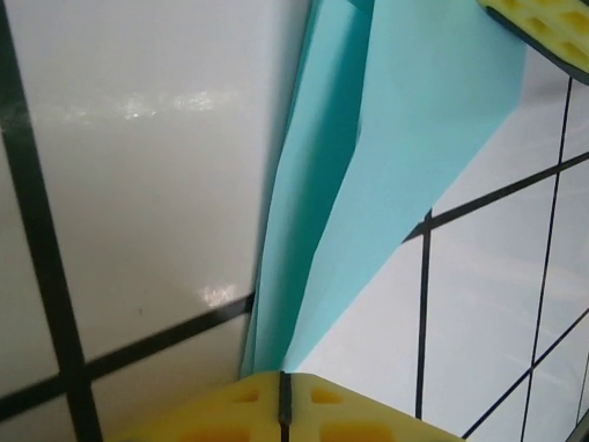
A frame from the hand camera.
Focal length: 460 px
Q1. Could you check if the point at (210, 169) is closer to the camera than 17 cm?
A1. yes

Q2. Which is nearest the camera out of the point at (447, 166) and the point at (15, 345)?
A2. point at (15, 345)

Q3. So how far away from us is the point at (93, 288) in this picture? Use centimetres. Digits only.
A3. 7.1

Q4. Is the point at (273, 307) less than 5 cm from the camera?
A4. no

Q5. Estimate the camera's range to the point at (54, 294). Use centimetres. Digits only.
A5. 6.8

Q6. What's the spatial distance between the point at (273, 307) and the point at (250, 81)? Use centimetres. Digits only.
A6. 4.7

Q7. Please compute the straight-line distance between the point at (54, 294) and the point at (93, 288). Use centimetres. Digits only.
A7. 0.6

